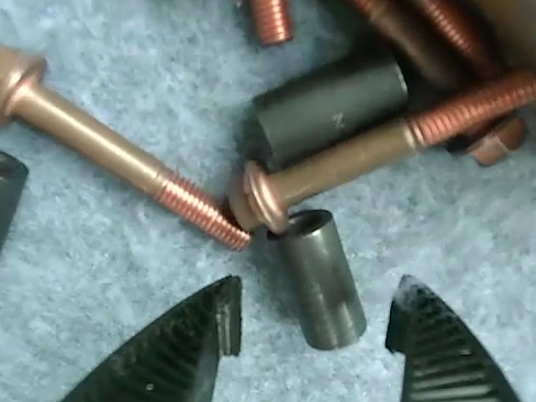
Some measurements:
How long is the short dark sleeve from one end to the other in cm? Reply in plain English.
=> It measures roughly 3.6 cm.
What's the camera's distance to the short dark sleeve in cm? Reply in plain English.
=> 12.3 cm.
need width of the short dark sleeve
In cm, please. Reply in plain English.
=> 1.5 cm or so.
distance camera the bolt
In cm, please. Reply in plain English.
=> 12.0 cm from the camera.
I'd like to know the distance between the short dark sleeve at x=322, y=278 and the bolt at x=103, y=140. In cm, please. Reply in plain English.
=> It's about 6.3 cm.
